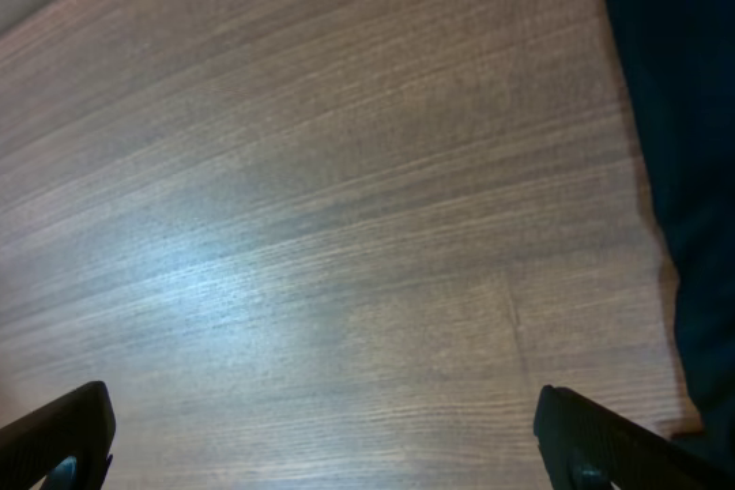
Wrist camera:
Distance from the end of the fingers to the black garment at (696, 42), please. Measure in cm. No need to be exact. 24 cm
